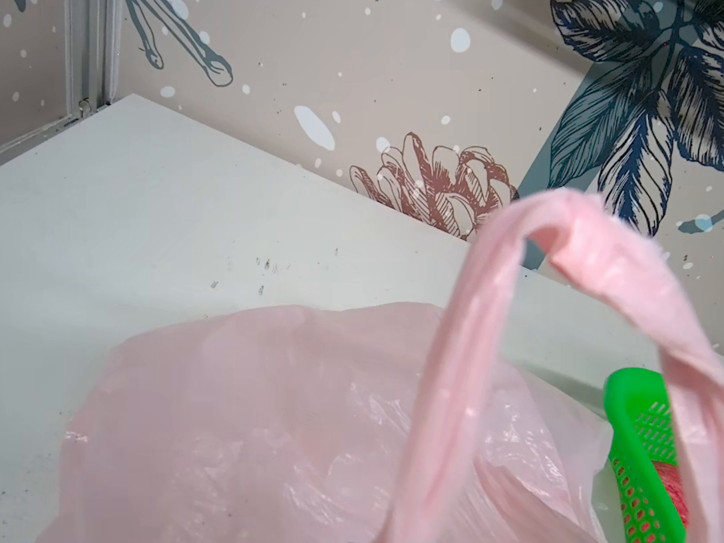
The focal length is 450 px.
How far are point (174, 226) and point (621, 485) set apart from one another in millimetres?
410

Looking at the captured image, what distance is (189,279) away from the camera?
37.5 centimetres

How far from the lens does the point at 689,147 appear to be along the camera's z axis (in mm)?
580

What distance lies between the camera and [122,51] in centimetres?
57.3

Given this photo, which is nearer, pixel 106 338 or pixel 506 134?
pixel 106 338

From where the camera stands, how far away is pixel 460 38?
1.782ft

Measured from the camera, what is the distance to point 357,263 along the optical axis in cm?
49.4

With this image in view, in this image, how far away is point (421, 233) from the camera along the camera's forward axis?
0.608 m

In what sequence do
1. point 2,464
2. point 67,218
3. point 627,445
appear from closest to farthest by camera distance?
point 2,464 → point 627,445 → point 67,218

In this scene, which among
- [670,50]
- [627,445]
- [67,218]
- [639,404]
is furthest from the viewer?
[670,50]

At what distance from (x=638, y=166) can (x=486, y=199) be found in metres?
0.192

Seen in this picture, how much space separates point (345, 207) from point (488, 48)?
9.42 inches

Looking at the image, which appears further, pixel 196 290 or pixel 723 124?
pixel 723 124

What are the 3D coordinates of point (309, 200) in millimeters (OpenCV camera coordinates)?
(-65, -78, 554)

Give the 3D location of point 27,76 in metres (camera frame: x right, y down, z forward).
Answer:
(-0.356, -0.192, 0.492)

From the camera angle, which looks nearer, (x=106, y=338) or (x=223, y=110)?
(x=106, y=338)

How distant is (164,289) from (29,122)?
32.0cm

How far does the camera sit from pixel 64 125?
553mm

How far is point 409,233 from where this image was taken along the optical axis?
59.5 cm

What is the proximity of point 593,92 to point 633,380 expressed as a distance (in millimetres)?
362

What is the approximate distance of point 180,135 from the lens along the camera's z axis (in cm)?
54.9

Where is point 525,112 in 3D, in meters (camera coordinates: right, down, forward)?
(0.202, -0.182, 0.576)

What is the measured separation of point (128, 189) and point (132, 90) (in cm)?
22.8
